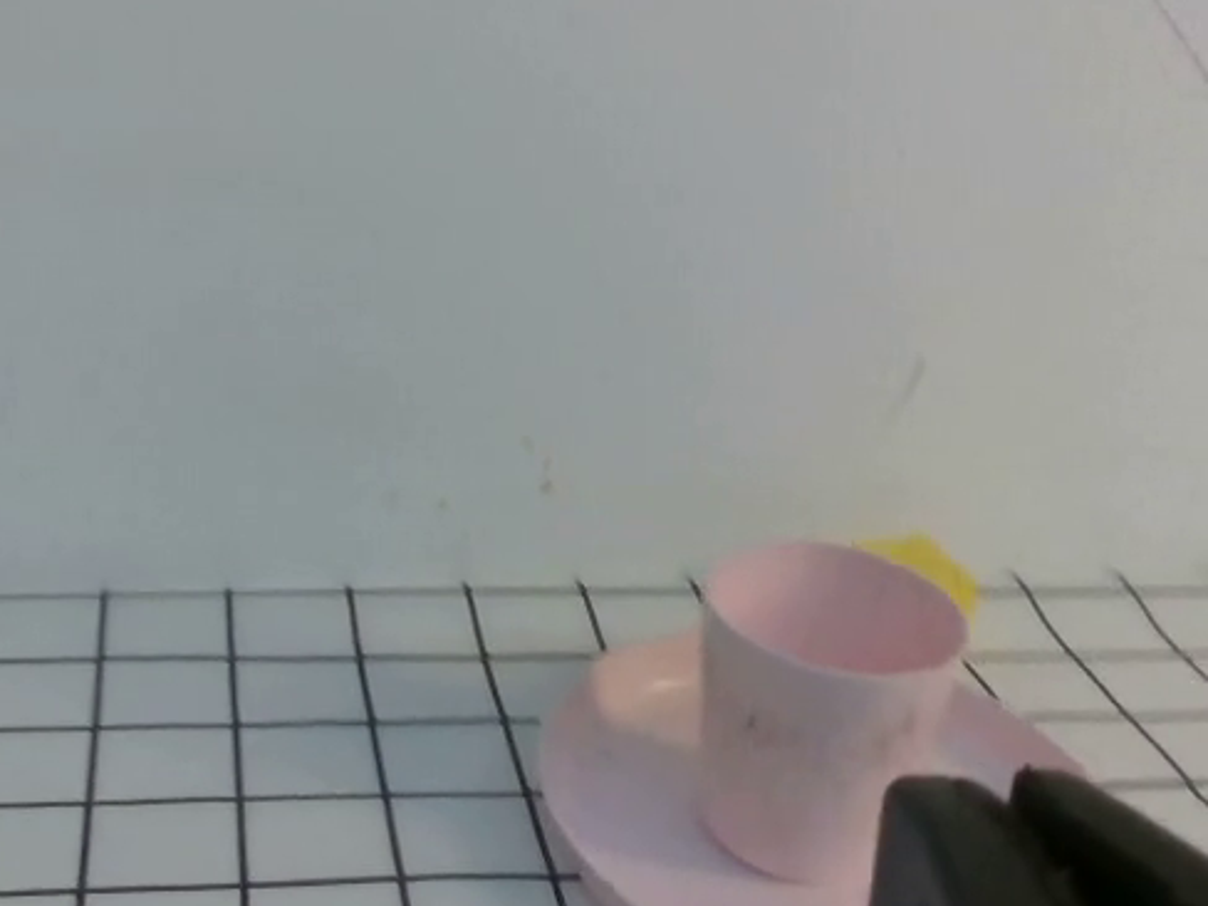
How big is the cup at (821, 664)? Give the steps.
True size ≈ 10.8 cm
Endpoints: (763, 870), (854, 551)
Apparent size = √((854 − 763)² + (870 − 551)²) = 332 px
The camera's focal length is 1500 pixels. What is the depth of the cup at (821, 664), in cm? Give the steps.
Distance from the camera = focal length × true size / apparent size = 1500 × 10.8 / 332 = 48.8 cm
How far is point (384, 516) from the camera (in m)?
0.618
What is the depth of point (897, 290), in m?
0.602
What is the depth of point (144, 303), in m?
0.559
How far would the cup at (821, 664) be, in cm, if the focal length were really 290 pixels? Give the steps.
Distance from the camera = focal length × true size / apparent size = 290 × 10.8 / 332 = 9.4 cm
